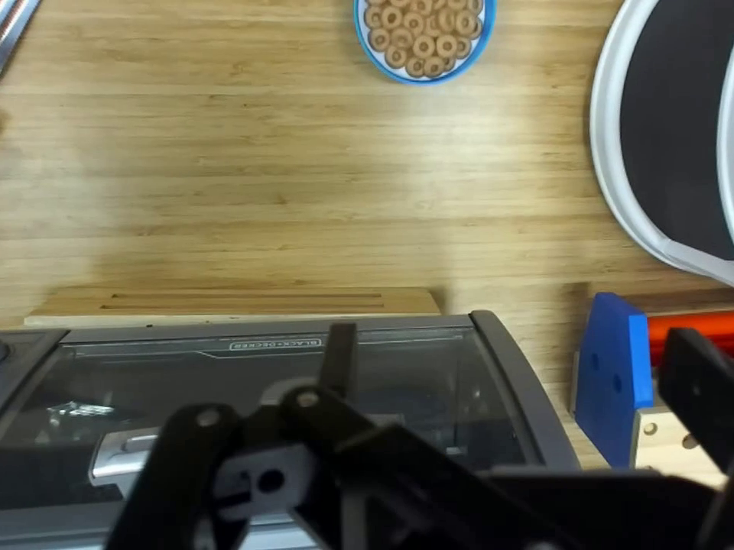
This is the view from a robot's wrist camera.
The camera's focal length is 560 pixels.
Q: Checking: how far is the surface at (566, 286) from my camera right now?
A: Approx. 49.6 cm
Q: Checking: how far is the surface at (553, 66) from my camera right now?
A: Approx. 44.0 cm
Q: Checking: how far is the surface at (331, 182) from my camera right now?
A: Approx. 45.6 cm
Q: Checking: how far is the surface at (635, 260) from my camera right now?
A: Approx. 49.3 cm
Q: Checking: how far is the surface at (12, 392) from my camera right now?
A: Approx. 28.5 cm
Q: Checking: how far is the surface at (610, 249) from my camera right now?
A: Approx. 48.9 cm
